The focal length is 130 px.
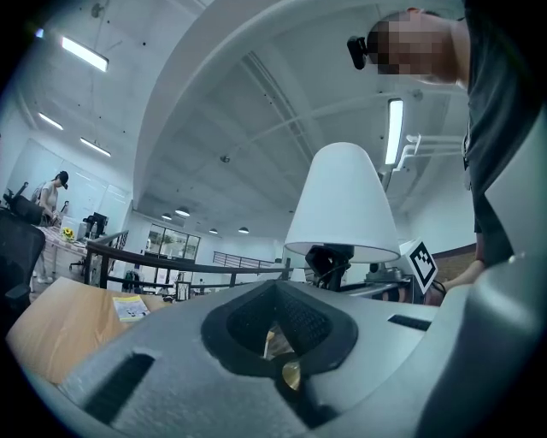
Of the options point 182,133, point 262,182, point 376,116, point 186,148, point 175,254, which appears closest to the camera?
point 376,116

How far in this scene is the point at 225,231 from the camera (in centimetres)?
696.4

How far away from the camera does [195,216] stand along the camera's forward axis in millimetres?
6303

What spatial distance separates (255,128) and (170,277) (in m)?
8.250

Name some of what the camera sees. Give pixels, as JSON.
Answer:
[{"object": "lamp", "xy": [342, 206]}]

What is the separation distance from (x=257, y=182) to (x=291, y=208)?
2.166 metres

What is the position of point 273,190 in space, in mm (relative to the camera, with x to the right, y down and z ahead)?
(-15, -974, 4576)

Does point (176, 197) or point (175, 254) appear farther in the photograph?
point (175, 254)

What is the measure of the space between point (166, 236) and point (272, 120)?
292.13 inches

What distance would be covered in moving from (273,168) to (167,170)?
3626mm

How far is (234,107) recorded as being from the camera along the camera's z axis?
1940 millimetres

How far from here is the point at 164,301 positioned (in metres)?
0.681

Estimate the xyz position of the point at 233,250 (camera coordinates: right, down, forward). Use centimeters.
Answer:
(-224.3, 186.1, 698.7)

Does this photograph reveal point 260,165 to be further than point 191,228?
No

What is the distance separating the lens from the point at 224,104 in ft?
6.174

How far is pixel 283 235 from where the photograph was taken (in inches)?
257.77

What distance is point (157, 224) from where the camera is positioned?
5528mm

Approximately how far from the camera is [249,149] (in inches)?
117.48
